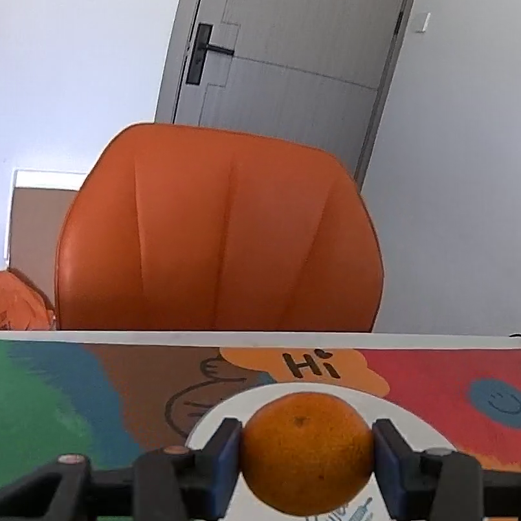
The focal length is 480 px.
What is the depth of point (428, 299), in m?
1.548
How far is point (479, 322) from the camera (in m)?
1.322
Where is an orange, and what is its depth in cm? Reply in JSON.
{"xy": [306, 457], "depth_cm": 12.8}
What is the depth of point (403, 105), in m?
1.699
